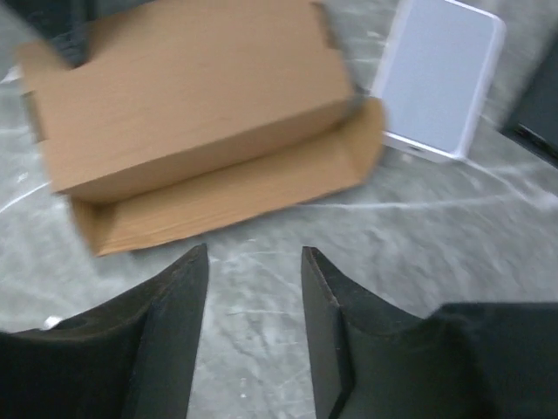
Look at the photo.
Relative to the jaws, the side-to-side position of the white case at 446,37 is 12 cm right.
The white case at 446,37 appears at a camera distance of 25 cm.
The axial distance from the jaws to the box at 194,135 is 9 cm.
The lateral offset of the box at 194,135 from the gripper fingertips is 4 cm left.
